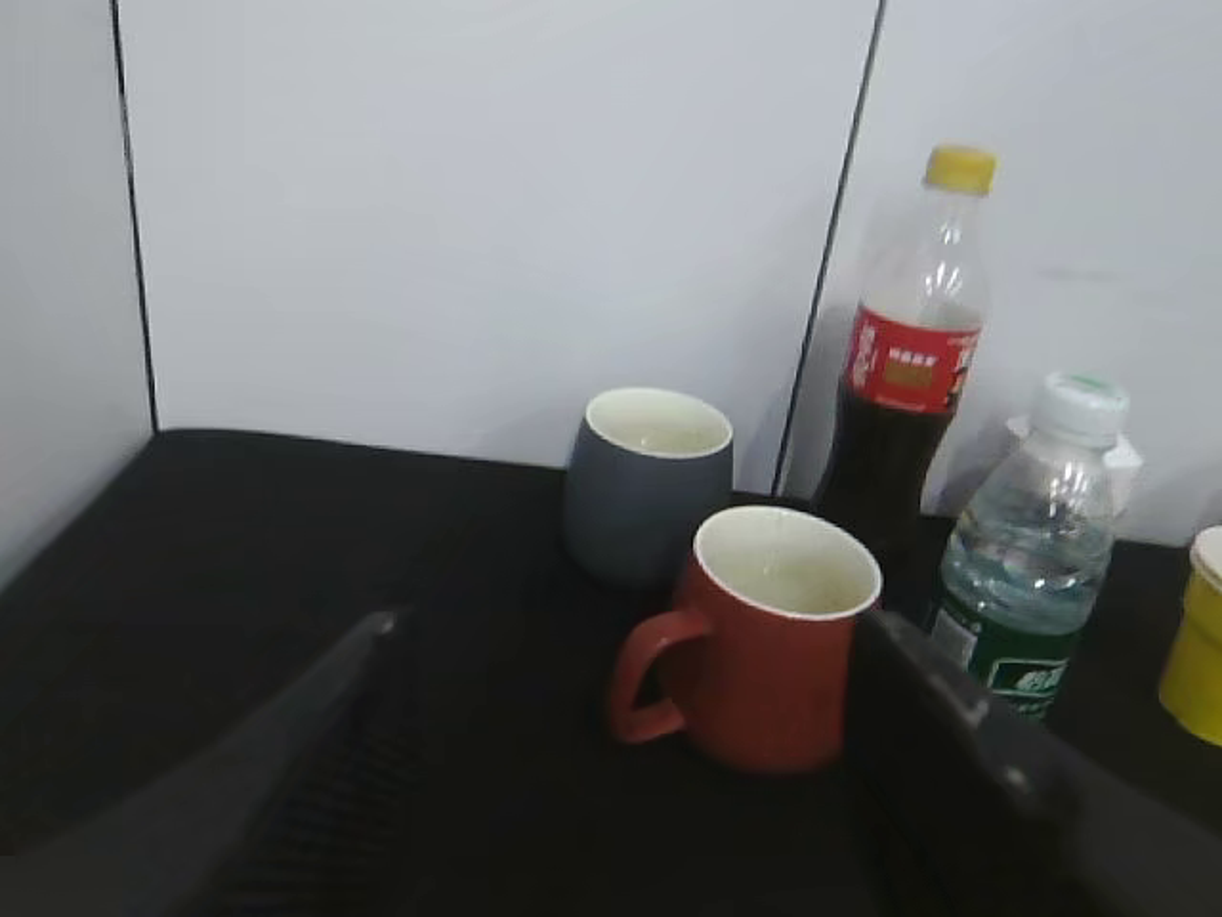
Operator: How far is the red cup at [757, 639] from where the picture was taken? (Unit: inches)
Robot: 14.1 inches.
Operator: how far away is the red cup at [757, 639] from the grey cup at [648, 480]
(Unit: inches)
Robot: 4.9 inches.
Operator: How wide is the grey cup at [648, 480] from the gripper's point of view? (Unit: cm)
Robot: 8.5 centimetres.
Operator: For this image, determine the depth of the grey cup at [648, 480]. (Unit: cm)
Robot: 46.3 centimetres.
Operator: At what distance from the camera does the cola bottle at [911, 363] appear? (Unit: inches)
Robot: 18.3 inches.
